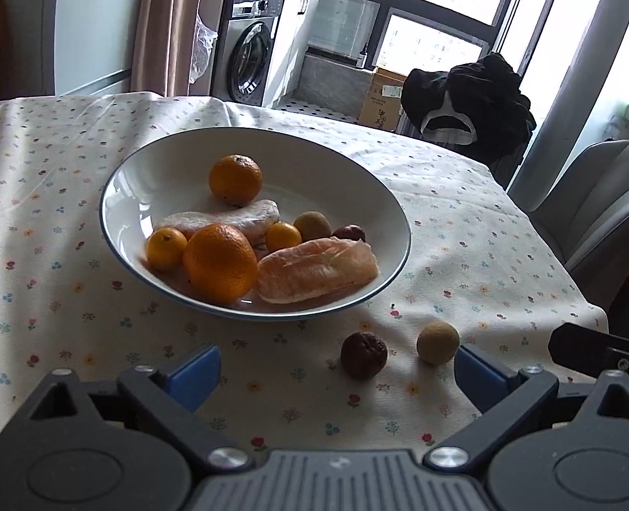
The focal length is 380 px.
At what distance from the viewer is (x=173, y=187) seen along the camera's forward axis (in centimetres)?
26.4

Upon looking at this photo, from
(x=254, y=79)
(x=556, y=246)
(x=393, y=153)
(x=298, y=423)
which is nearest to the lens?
(x=298, y=423)

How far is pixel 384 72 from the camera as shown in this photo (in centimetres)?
223.7

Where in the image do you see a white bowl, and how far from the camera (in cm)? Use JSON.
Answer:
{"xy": [151, 162], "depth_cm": 25.4}

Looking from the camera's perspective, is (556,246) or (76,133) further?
(556,246)

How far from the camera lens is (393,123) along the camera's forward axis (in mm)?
2263

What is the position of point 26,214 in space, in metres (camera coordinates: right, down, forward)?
(-0.220, -0.031, 0.223)

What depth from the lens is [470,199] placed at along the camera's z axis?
0.392 m

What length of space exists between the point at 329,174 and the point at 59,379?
258 millimetres

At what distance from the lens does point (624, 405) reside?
0.064 metres

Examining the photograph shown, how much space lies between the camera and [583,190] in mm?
930

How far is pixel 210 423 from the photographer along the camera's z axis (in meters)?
0.159

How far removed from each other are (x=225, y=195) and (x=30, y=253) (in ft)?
0.488

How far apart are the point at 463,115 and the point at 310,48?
6.309 feet

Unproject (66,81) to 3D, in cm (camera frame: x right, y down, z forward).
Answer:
(-63.8, -43.7, 72.8)

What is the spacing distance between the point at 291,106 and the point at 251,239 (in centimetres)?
247.3

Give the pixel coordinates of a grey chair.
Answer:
[611,203]

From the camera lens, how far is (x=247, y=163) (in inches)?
10.42

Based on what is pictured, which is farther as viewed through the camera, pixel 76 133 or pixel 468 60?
pixel 468 60
